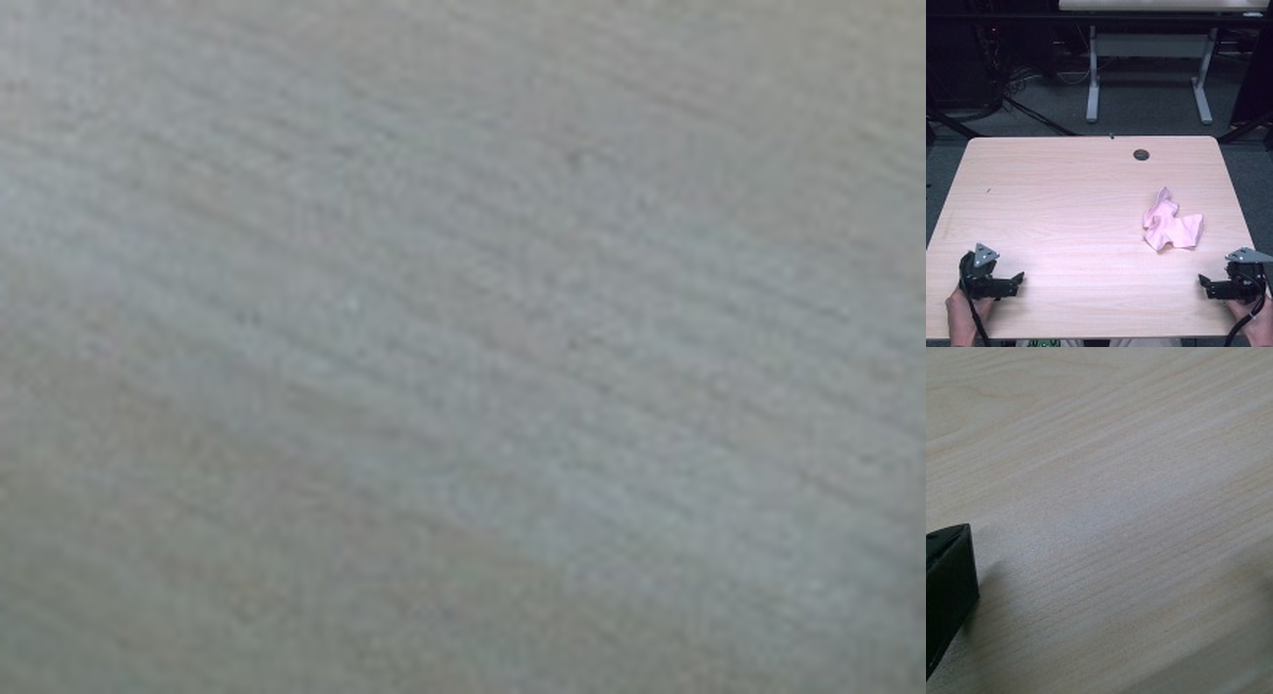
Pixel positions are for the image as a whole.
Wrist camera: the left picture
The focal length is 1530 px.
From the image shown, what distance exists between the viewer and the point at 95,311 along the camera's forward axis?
10.2cm

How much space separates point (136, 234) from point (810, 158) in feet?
0.158

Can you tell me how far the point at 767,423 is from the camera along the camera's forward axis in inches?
4.12

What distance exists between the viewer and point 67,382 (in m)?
0.100

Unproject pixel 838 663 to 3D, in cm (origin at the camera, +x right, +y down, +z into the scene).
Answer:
(2.2, 1.9, 10.0)

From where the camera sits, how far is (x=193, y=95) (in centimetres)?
10.8

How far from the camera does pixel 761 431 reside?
105mm

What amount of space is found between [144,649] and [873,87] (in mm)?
65

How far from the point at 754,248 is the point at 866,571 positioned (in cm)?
2.3

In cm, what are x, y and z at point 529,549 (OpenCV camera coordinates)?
(0.4, 1.3, 10.0)

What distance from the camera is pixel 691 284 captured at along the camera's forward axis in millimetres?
108

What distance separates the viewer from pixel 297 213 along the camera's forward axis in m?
0.106

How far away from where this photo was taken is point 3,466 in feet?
0.319

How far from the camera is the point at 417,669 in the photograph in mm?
96

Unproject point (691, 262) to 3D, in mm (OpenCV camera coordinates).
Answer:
(15, -6, 108)
